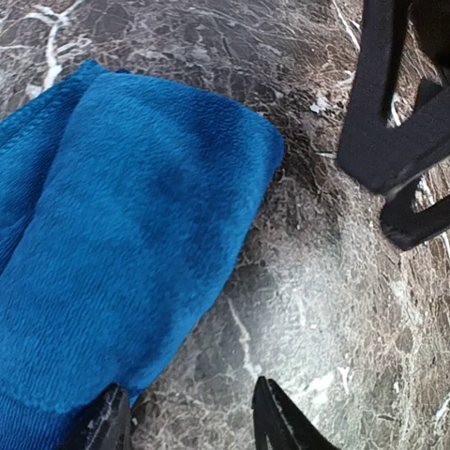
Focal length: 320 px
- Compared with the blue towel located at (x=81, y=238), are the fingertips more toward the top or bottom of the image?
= bottom
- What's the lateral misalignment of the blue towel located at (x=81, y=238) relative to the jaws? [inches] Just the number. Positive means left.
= 1.3
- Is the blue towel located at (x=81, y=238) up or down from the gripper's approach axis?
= up
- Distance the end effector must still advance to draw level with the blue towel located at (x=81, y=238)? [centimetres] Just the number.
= 2.0
